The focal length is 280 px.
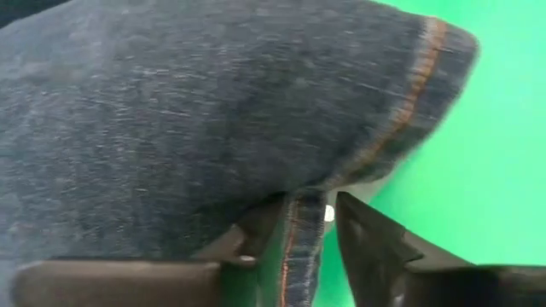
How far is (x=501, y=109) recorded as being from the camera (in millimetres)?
215

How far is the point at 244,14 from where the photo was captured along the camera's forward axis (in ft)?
0.288

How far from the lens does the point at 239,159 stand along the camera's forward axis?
92 millimetres

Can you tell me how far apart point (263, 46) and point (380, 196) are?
0.182 m

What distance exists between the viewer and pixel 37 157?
0.315 ft

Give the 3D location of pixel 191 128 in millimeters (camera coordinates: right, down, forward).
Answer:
(-27, -9, 90)

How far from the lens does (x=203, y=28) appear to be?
89mm

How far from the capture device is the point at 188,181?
0.307 ft

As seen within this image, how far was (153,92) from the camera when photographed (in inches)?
3.55

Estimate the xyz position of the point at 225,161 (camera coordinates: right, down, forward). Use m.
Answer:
(-0.017, 0.002, 0.092)

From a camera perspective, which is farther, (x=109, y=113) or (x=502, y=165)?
(x=502, y=165)

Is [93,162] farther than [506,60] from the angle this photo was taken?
No

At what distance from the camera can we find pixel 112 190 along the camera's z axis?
95 mm

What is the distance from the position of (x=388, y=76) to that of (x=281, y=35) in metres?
0.035

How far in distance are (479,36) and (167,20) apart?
0.262 m

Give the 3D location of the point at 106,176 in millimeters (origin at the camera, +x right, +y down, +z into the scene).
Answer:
(-58, 7, 94)

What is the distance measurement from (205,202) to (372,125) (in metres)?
0.061

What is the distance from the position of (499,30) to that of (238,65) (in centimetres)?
26.0

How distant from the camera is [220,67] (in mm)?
87

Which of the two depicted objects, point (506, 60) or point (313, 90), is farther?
point (506, 60)
